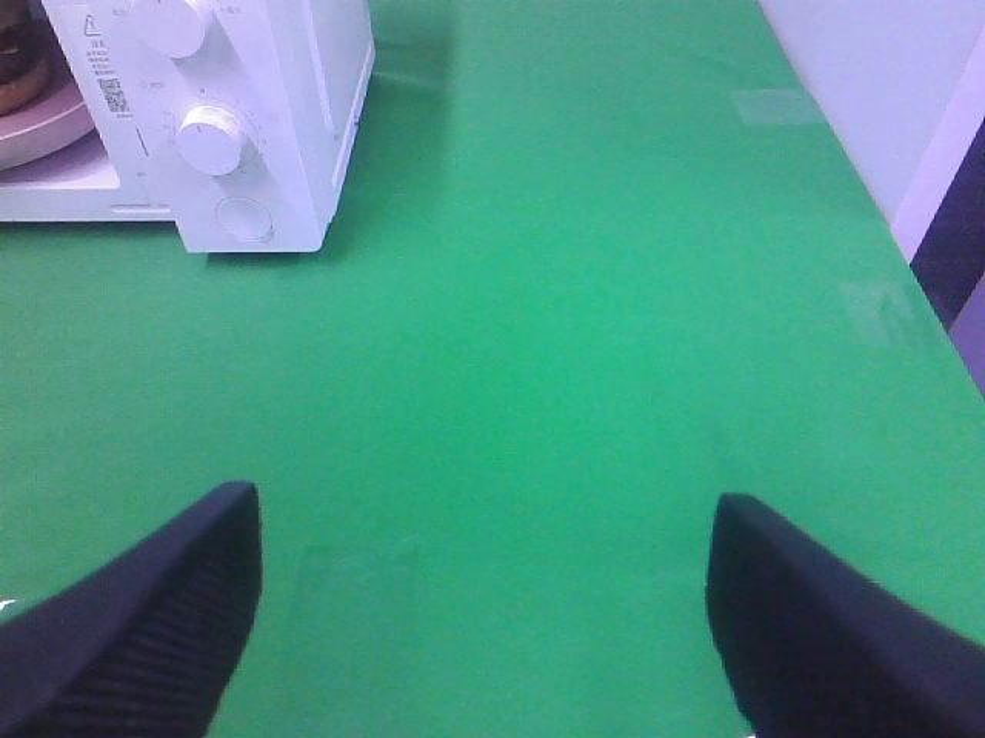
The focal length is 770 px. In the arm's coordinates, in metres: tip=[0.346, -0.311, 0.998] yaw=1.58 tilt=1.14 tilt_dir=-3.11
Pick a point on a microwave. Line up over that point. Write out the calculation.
Microwave: pixel (308, 122)
Where the gripper would land: below the picture
Error right in the picture ~ -0.113 m
Error up in the picture ~ 0.375 m
Picture right, in the arm's axes = (cos(yaw), sin(yaw)) = (cos(1.58), sin(1.58)) = (-0.009, 1.000)
Picture up, in the arm's axes = (-sin(yaw), cos(yaw)) = (-1.000, -0.009)
Move = error right * picture right + error up * picture up = -0.113 * (-0.009, 1.000) + 0.375 * (-1.000, -0.009) = (-0.374, -0.116) m
Target = tip + move = (0.346, -0.311) + (-0.374, -0.116) = (-0.028, -0.427) m
Distance to move = sqrt((-0.374)**2 + (-0.116)**2) = 0.392 m
Lined up before the move (within 0.02 m)? 0.392 >= 0.02, so no
